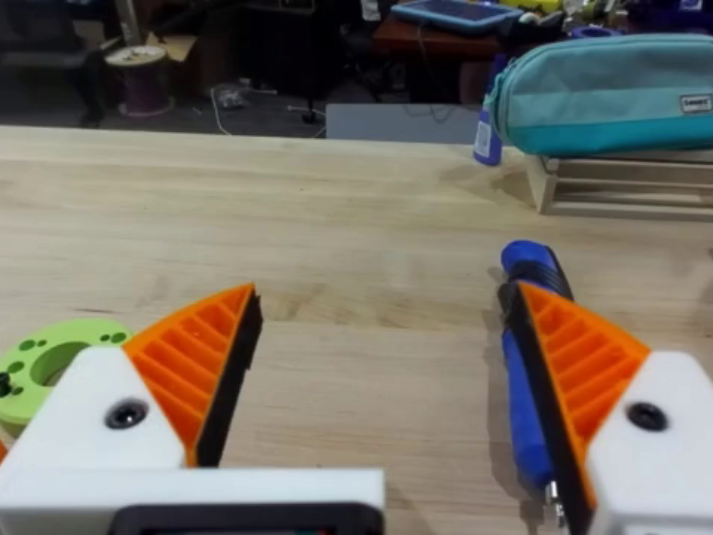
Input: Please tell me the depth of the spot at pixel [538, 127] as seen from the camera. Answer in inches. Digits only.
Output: 19
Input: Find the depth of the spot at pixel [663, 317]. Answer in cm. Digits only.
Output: 41
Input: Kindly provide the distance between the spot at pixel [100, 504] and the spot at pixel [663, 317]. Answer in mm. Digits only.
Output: 418
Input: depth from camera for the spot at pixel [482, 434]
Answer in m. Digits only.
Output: 0.33
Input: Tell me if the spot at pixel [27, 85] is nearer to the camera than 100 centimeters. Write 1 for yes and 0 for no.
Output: 0
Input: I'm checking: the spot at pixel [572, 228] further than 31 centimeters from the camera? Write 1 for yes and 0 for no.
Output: 1
